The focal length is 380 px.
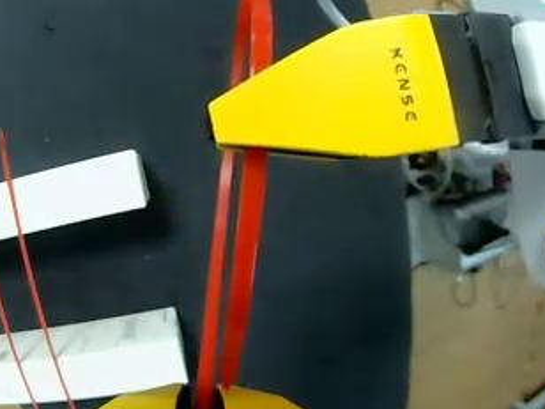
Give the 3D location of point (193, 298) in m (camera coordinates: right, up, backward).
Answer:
(-0.110, -0.133, -0.512)

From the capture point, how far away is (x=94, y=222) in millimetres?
464

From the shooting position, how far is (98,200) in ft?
1.192

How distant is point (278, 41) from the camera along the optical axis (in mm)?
517

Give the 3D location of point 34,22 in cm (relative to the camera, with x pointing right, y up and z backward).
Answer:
(-32.6, 27.2, -41.2)

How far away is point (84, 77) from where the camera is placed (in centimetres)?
44.3

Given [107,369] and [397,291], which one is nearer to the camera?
[107,369]

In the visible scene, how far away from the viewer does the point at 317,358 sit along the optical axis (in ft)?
1.892

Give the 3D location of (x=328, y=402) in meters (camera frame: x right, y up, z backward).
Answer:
(0.110, -0.344, -0.593)

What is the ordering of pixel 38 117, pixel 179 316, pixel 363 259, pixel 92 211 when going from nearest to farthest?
1. pixel 92 211
2. pixel 38 117
3. pixel 179 316
4. pixel 363 259

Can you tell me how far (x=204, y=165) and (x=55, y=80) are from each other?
0.796ft

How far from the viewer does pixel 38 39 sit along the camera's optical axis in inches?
16.41

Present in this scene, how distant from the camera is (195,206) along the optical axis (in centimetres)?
50.3

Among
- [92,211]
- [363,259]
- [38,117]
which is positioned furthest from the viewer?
[363,259]

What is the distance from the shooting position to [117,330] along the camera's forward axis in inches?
17.19

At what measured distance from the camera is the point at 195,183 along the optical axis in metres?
0.500

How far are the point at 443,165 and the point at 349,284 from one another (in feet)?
3.088

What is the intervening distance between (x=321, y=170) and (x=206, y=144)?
0.172m

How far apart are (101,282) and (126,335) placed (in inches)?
3.82

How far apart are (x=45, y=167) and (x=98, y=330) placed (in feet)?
0.769

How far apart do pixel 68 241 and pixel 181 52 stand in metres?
0.306

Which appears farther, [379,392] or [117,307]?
[379,392]

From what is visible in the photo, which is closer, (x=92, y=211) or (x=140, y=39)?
(x=92, y=211)
